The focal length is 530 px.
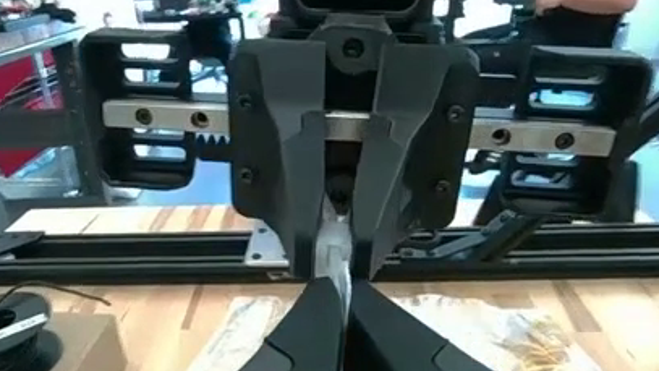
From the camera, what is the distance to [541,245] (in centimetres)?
53.8

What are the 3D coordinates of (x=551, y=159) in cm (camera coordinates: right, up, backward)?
(7.7, 0.9, -18.9)

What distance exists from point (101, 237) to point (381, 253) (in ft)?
1.708

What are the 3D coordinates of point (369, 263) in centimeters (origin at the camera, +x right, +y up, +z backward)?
(0.8, -1.6, -10.8)

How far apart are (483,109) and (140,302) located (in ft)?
1.305

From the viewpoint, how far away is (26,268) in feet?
1.652

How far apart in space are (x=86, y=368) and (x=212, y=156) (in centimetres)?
23.5

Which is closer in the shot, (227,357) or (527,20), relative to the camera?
(227,357)

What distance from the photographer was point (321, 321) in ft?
0.264

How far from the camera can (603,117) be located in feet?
0.583

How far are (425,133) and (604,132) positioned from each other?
0.061m

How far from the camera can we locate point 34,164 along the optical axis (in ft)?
8.011

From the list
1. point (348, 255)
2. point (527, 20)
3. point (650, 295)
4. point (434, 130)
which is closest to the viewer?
point (348, 255)

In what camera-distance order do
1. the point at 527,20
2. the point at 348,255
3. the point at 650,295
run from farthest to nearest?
the point at 527,20
the point at 650,295
the point at 348,255

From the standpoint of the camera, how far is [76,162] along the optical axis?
167.3cm

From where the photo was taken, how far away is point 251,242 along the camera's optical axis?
0.534m

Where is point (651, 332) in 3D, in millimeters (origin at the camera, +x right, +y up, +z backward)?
(257, -118, -429)

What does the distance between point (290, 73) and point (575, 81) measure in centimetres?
9.5

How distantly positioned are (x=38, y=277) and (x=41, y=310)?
205mm

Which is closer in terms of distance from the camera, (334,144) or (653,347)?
(334,144)

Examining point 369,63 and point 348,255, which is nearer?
point 348,255

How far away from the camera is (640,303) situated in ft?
1.529

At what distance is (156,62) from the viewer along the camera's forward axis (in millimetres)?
182
